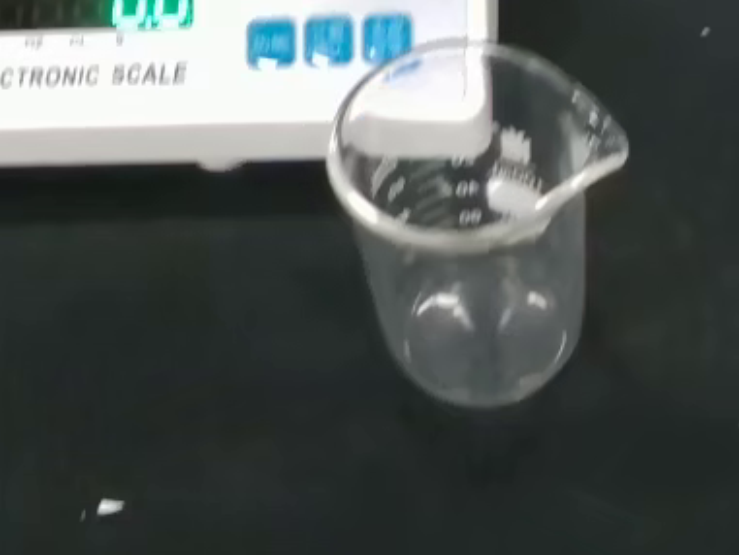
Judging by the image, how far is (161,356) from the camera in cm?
30.6

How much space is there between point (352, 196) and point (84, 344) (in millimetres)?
109

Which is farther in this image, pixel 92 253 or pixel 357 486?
pixel 92 253

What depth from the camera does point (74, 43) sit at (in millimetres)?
328

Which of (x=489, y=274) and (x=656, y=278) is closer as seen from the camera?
(x=489, y=274)

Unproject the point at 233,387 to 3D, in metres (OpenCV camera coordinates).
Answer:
(-0.034, 0.027, 0.298)

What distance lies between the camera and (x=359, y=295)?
308mm

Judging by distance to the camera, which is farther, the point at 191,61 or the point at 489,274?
the point at 191,61

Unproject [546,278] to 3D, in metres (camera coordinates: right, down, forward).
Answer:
(0.038, 0.000, 0.251)

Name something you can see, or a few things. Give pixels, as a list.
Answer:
- beaker (478,229)

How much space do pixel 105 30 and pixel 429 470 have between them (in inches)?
5.94

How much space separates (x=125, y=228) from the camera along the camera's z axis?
33.0 cm

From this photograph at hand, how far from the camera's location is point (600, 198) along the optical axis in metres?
0.315

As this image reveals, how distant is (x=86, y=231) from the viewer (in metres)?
0.331

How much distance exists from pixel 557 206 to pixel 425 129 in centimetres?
5.8

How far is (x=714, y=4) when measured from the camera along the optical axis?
34.8 centimetres

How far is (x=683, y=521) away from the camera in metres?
0.265

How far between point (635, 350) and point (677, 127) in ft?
0.237
